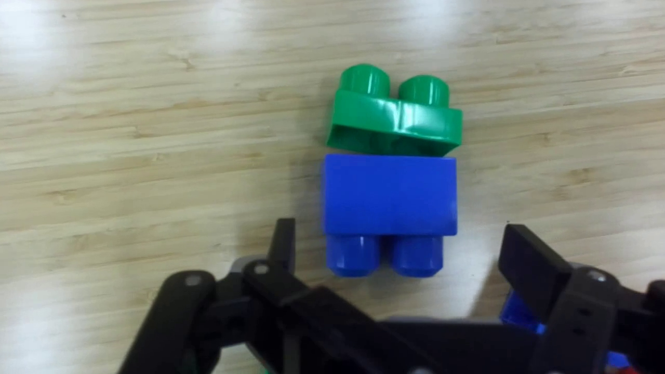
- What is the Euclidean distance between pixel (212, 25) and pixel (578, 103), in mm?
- roughly 211 millimeters
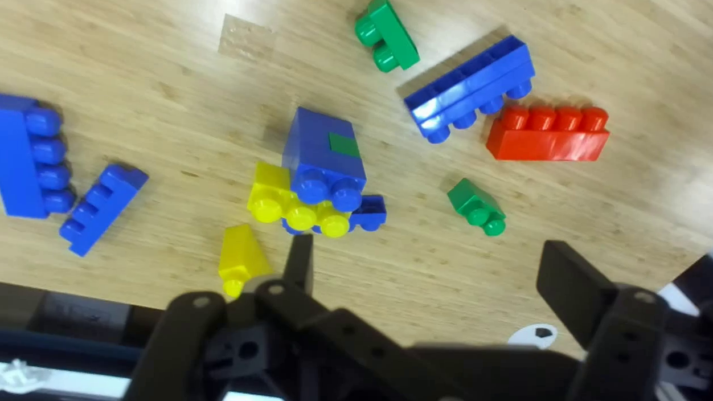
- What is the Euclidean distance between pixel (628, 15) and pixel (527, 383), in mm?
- roughly 479 millimeters
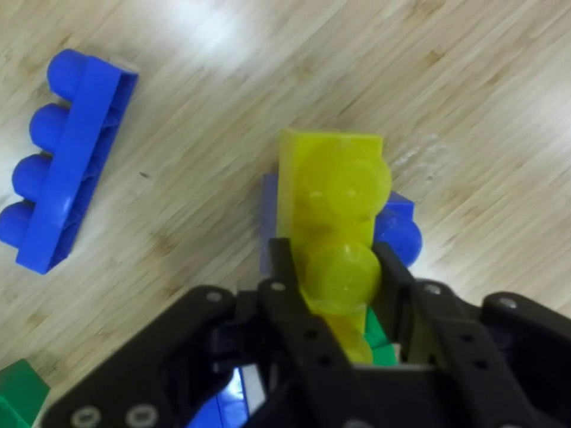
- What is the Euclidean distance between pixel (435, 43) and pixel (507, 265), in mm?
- roughly 166 millimeters
